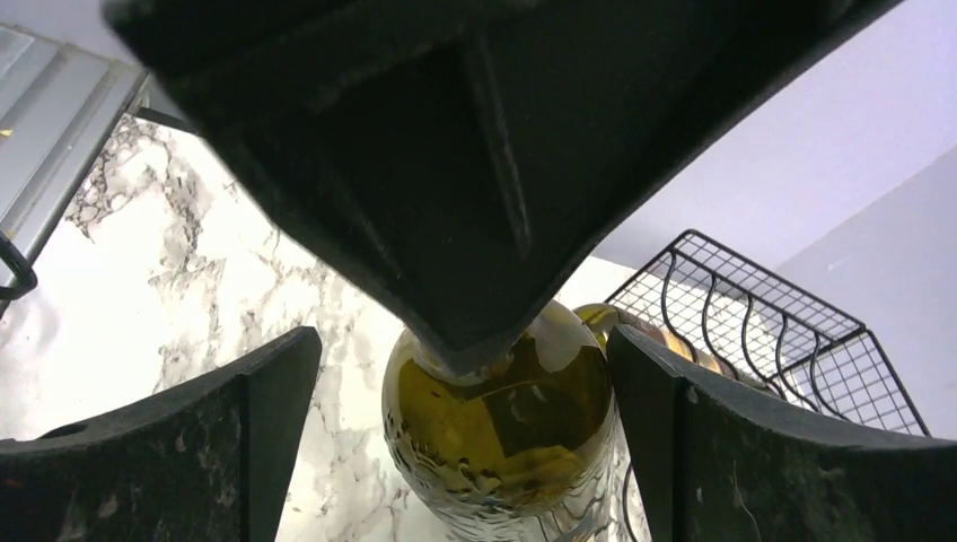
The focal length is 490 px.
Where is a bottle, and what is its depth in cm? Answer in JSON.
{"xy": [500, 434], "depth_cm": 11.9}
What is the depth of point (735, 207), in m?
0.558
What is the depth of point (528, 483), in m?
0.120
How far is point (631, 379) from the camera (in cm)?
12.7
